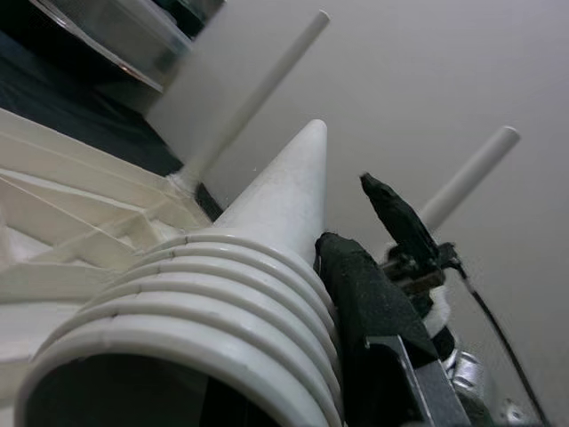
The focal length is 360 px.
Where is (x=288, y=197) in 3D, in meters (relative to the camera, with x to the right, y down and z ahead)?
(-0.001, -0.004, 0.104)

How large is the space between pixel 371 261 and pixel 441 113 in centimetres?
74.5

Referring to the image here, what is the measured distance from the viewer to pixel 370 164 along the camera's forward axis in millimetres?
784

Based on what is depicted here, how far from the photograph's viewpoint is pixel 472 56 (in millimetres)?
722

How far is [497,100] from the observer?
69.5 centimetres

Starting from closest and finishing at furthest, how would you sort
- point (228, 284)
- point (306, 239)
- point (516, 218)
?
point (228, 284), point (306, 239), point (516, 218)

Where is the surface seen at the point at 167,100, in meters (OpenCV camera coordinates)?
(-0.307, -0.274, 0.902)

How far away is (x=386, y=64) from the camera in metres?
0.782

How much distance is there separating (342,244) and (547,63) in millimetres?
788

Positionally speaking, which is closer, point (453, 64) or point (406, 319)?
point (406, 319)

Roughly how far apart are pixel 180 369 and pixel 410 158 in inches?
29.00

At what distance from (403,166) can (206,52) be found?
54.6 cm

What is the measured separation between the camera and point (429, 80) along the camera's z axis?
74.9 centimetres

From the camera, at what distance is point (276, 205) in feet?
0.312

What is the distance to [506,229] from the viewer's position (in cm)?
65.2

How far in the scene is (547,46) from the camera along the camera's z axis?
26.52 inches

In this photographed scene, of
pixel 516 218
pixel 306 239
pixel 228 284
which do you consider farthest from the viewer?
pixel 516 218

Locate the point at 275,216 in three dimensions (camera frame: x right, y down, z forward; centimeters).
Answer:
(-0.4, 0.1, 8.9)

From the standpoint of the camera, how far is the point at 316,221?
108mm

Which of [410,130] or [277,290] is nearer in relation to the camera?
[277,290]

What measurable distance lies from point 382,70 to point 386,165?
8.12 inches

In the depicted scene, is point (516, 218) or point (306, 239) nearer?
point (306, 239)

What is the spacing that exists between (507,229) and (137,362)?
0.714 m
